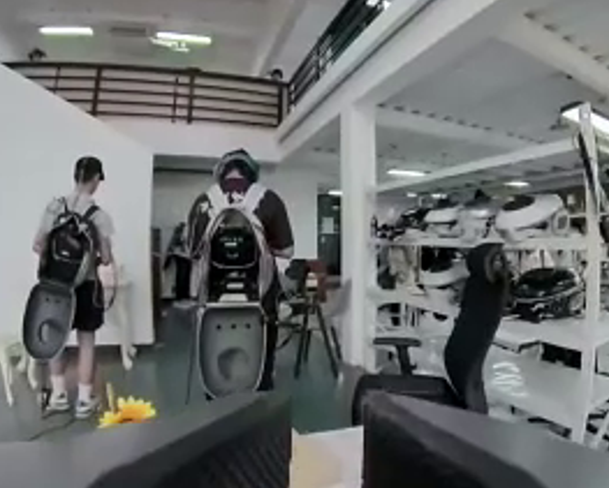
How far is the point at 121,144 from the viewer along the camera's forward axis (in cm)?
320.6

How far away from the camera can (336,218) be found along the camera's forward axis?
728.9 cm

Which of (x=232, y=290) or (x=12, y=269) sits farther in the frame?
(x=12, y=269)

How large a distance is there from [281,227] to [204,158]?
11.552 ft

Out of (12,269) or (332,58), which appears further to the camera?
(332,58)

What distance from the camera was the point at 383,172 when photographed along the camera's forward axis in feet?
17.46

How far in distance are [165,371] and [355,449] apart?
2735 mm

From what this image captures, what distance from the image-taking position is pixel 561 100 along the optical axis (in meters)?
2.87

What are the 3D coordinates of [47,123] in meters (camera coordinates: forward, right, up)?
(2.939, -2.540, 1.145)

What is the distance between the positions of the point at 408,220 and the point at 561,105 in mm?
2384

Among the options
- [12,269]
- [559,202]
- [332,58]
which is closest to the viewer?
[559,202]

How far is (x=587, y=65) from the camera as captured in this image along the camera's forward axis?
6.594ft

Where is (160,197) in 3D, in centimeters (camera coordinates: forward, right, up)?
(522.0, -222.1, 69.8)

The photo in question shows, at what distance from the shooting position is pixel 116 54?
701.5 centimetres

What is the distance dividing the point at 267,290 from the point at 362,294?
1508 mm

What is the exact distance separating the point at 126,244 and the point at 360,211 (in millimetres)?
2230

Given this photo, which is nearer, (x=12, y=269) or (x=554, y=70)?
(x=554, y=70)

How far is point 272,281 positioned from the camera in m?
1.63

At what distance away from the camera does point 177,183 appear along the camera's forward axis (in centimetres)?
527.3

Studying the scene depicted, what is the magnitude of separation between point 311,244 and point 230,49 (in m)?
4.94

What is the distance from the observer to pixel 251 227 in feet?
5.10

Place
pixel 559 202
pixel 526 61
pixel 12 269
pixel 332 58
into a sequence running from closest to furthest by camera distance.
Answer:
pixel 559 202, pixel 526 61, pixel 12 269, pixel 332 58

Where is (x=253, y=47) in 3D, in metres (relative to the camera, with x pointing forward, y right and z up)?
(7.351, -1.217, 4.496)
